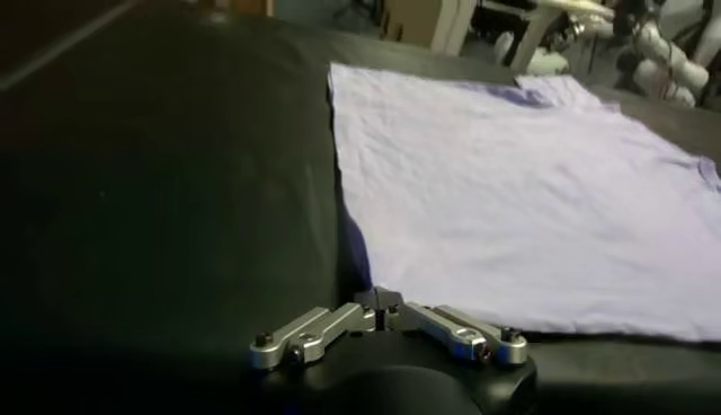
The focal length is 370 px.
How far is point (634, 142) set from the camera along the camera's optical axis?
0.563 m

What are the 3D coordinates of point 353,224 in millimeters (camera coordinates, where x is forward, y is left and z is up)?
(314, 6, -14)

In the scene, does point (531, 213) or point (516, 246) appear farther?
point (531, 213)

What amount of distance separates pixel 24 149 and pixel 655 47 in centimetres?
205.7

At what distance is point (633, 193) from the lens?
1.485ft

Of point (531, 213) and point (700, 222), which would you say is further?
point (700, 222)

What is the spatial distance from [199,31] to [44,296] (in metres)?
0.433

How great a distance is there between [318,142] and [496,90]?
34.0 cm

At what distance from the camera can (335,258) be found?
0.288 meters

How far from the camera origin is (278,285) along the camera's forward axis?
0.260m

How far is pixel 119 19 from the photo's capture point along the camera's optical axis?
19.71 inches

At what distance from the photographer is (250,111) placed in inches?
16.11

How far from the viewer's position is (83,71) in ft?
1.305

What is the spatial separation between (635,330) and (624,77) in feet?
7.549

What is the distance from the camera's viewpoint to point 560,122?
560 mm

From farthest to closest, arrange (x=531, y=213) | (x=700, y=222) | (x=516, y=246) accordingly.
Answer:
(x=700, y=222) → (x=531, y=213) → (x=516, y=246)

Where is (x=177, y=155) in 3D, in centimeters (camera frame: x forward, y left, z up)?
(33.3, 16.6, 4.8)

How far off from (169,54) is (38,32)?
0.145m

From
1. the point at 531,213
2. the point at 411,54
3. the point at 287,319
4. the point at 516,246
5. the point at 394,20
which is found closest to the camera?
the point at 287,319

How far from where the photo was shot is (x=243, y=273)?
26.1 cm

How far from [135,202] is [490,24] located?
3.975 m

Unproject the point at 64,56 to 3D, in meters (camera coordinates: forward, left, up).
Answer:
(0.412, 0.333, 0.170)

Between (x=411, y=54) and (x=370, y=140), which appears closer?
(x=370, y=140)
